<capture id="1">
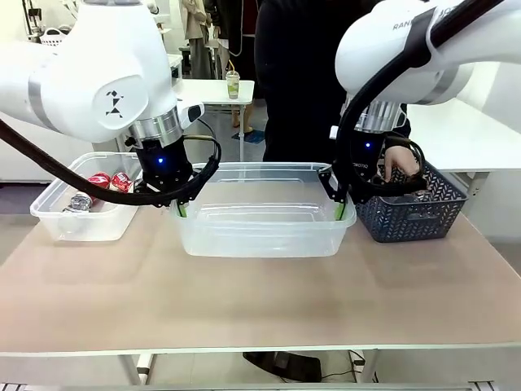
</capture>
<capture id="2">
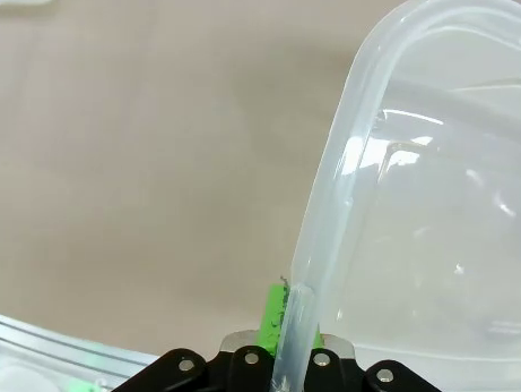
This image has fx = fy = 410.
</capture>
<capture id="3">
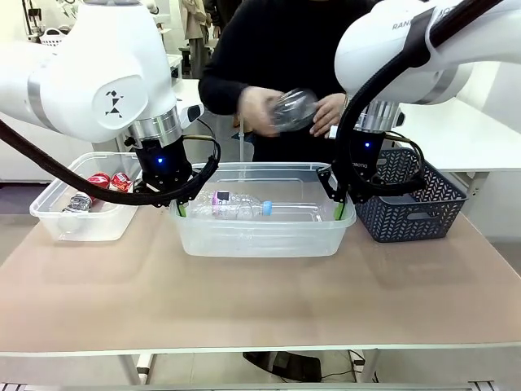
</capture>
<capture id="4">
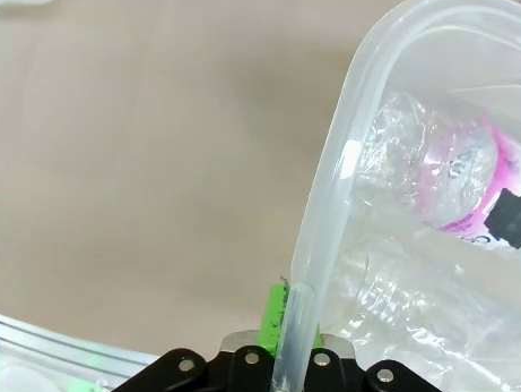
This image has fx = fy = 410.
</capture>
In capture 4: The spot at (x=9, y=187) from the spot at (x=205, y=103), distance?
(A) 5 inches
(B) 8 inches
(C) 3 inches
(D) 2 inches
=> B
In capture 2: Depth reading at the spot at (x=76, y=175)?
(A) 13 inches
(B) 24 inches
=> A
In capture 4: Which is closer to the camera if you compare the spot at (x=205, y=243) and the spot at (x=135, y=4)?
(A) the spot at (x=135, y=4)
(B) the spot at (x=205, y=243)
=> A
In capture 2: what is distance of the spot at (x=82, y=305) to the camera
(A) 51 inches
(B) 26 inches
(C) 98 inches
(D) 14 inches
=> D
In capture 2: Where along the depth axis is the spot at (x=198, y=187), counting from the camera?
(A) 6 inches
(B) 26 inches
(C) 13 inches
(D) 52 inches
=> C
